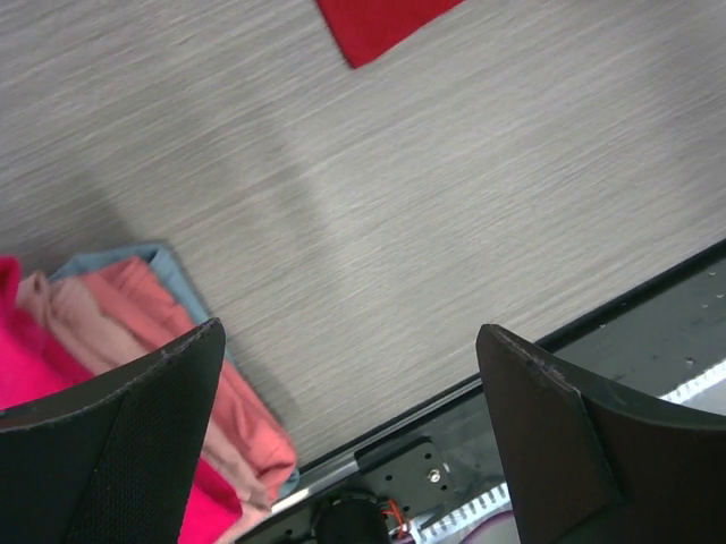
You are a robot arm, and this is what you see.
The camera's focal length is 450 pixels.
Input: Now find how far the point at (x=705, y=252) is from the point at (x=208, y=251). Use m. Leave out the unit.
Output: 0.45
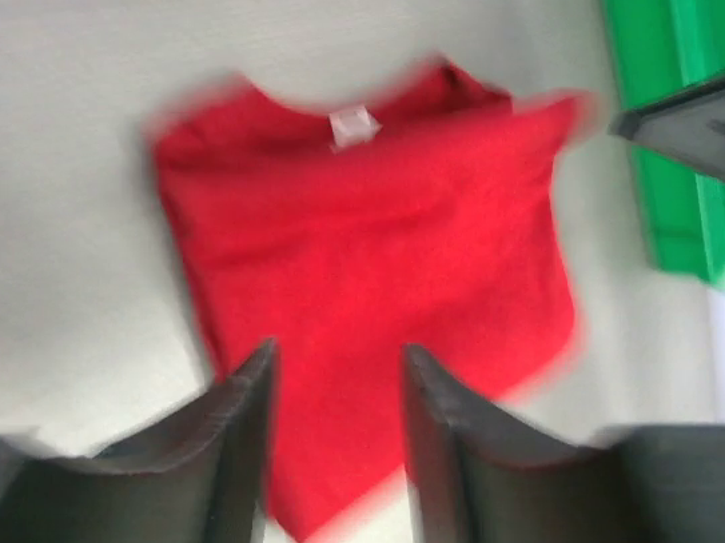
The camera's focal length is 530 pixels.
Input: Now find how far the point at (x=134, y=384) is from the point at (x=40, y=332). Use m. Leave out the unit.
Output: 0.04
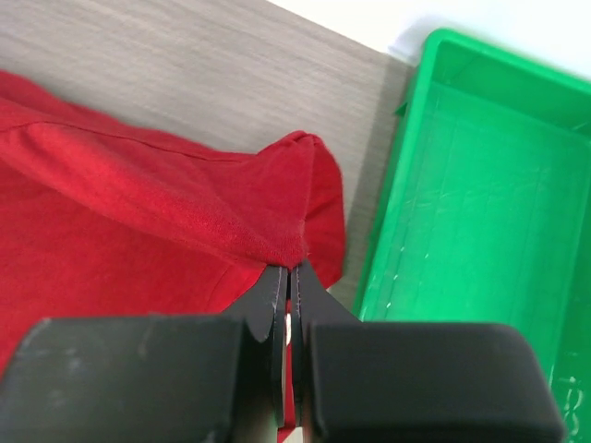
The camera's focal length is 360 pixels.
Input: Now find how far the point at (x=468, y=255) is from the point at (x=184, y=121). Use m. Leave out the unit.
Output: 0.30
